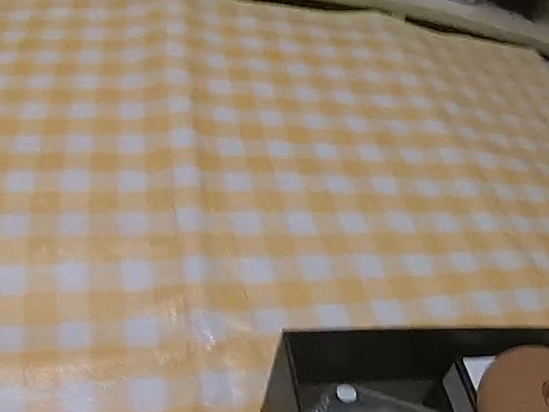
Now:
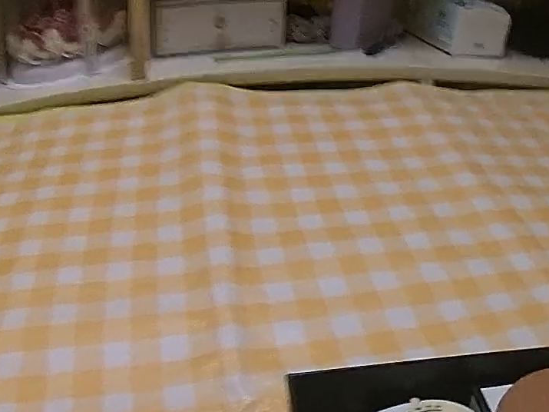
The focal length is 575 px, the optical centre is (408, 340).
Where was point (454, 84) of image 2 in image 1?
[424, 23]
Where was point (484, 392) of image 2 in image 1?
[466, 363]
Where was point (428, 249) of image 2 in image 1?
[396, 196]
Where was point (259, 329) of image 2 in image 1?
[226, 262]
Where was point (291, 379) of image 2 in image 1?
[285, 336]
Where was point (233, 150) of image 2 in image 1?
[201, 58]
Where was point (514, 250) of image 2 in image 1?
[479, 209]
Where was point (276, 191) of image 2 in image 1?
[244, 111]
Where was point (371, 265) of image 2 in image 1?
[339, 206]
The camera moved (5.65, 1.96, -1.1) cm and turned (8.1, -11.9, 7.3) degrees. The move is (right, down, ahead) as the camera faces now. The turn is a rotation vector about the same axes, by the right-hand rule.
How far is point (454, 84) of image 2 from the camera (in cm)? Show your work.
Same point in image 1: (424, 23)
Lens distortion: too large to triangulate
Depth by eye ≈ 72.0 cm
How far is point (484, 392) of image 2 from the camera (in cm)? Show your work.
Same point in image 1: (466, 363)
Lens distortion: small
With the camera's turn undone = (466, 363) rotated by (-8.1, 11.9, -7.3) degrees = (601, 432)
Shift in x = 601 - 484 = 117 px
Pixels from centre = 601 - 408 = 193 px
Depth = (focal length * move right - pixels from centre * move ahead) / shift = (575 * 5.65 - 193 * (-1.1)) / 117 = (3248.75 - (-212.3)) / 117 = 3461.05 / 117 = 29.6 cm
